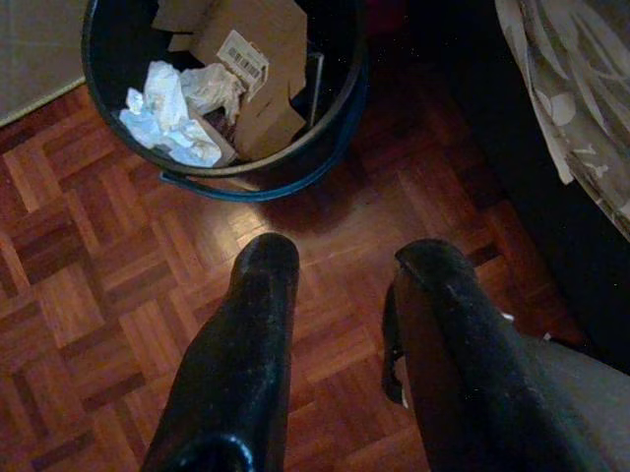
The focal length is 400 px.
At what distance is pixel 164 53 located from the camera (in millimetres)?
491

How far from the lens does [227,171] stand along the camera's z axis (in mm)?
376

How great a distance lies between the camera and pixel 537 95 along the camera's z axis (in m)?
0.392

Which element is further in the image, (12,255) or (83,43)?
(12,255)

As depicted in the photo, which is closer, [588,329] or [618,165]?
[618,165]

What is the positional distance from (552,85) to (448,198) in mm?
266

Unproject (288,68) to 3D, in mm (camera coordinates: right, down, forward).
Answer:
(-33, -188, 443)

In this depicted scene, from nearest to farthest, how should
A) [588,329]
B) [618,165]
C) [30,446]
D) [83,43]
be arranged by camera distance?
1. [618,165]
2. [83,43]
3. [588,329]
4. [30,446]

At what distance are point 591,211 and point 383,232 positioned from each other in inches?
11.31

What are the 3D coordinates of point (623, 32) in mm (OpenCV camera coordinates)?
(226, -150, 289)

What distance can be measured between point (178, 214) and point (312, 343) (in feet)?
1.008

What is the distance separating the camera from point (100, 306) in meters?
0.661

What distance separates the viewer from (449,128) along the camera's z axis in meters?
0.630

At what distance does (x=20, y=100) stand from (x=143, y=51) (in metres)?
0.373

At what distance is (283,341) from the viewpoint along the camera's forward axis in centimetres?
6.6

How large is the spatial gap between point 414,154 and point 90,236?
564mm

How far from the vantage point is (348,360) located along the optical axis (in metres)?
0.618

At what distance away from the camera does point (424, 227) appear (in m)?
0.624

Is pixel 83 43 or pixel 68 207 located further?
pixel 68 207

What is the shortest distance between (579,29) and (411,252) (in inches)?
13.45

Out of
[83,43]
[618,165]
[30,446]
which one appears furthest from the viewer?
[30,446]

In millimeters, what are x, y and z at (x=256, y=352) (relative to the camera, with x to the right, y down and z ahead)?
(-9, 18, 61)

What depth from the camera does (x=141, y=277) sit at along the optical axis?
0.658 metres
